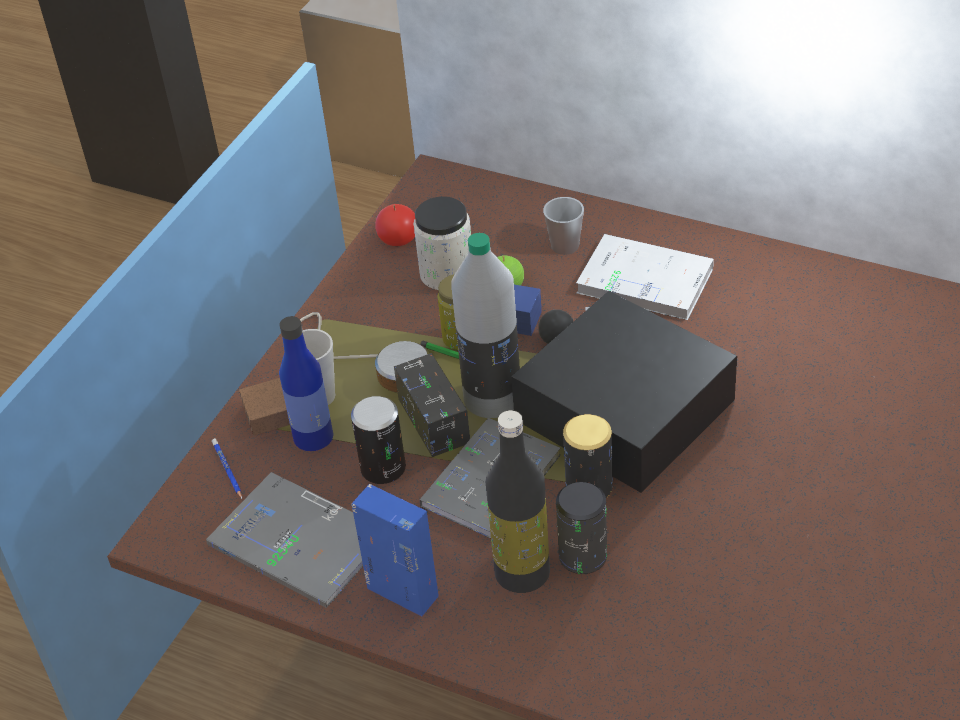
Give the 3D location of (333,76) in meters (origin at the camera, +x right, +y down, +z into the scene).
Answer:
(-0.336, -0.650, 3.752)

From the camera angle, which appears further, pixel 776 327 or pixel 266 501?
pixel 776 327

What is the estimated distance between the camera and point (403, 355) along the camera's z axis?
2.490 metres

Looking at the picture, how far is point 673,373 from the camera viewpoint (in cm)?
234.3

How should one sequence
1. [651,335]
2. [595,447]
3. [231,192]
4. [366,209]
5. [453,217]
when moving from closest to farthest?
[595,447], [651,335], [453,217], [231,192], [366,209]

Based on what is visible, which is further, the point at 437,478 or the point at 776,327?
the point at 776,327

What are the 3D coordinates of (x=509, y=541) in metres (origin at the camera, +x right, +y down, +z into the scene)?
(0.038, 0.236, 2.127)

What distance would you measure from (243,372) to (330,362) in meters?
0.565

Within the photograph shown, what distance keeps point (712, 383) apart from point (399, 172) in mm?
1691

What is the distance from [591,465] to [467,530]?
7.86 inches

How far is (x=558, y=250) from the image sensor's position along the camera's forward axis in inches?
105.57

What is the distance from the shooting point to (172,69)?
142.17 inches

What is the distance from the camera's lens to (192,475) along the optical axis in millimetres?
2394

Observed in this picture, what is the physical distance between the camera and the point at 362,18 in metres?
3.619

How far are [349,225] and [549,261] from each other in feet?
3.868

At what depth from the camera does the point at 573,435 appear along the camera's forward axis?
7.321ft

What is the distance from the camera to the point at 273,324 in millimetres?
3001
